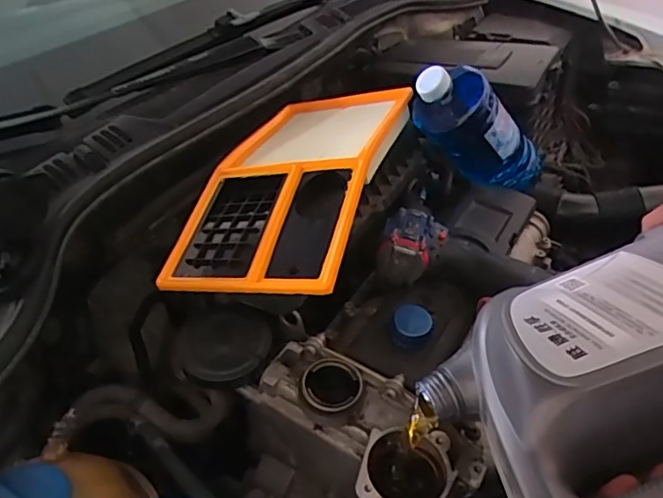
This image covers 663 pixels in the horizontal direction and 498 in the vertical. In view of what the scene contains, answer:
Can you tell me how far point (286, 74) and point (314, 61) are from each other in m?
0.079

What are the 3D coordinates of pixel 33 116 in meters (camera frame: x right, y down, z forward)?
(-0.351, -0.156, 0.631)

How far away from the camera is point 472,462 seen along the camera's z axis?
464mm

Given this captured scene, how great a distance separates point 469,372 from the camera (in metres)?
0.414

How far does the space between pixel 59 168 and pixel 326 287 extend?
13.46 inches

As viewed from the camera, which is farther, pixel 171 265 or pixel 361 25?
pixel 361 25

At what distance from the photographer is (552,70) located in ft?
3.071

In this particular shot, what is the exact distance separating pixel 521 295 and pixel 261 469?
1.100 ft

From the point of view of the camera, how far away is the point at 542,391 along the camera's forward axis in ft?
1.140

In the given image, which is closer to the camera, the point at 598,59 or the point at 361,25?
the point at 361,25

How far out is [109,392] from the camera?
46.5 cm

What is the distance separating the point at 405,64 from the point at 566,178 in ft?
1.302

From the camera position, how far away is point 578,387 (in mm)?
335

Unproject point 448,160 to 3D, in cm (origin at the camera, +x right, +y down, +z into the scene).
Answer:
(15.9, -12.0, 72.4)

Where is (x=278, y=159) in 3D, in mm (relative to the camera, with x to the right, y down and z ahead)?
(-63, -107, 638)

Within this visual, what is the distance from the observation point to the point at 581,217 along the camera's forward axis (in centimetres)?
81.2

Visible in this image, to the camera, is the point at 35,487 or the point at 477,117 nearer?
the point at 35,487

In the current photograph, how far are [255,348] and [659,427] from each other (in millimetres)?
328

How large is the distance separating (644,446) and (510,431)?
0.090 m

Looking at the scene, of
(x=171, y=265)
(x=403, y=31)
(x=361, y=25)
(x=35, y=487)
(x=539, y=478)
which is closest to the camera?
(x=539, y=478)

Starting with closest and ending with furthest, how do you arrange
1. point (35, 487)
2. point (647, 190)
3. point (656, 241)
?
point (35, 487) < point (656, 241) < point (647, 190)

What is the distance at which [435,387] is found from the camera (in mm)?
409

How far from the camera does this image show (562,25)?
1.081 m
